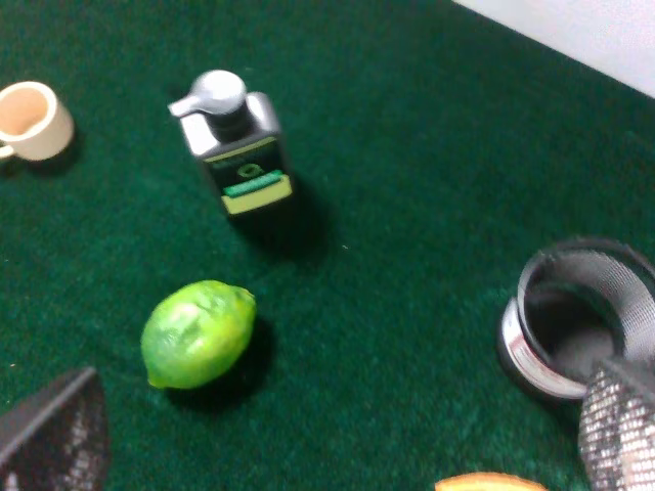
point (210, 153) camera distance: 41 cm
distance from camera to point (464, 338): 46 cm
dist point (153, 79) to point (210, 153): 19 cm
